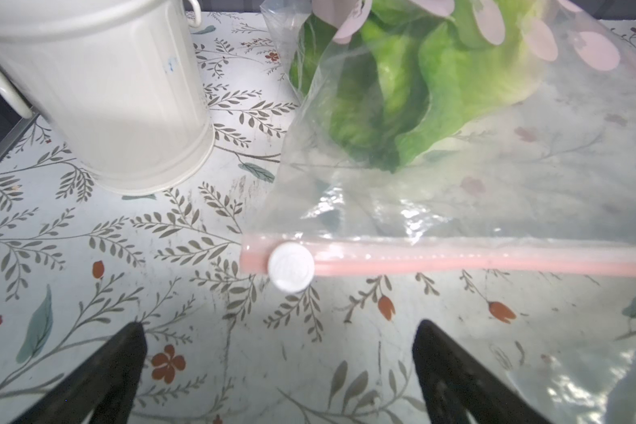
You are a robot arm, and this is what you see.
Which side of the image has the bag @ 473,144 in it, right or left?
Answer:
right
Is it false that the white pencil cup @ 82,31 sits right of the photo's centre?
Answer:
yes
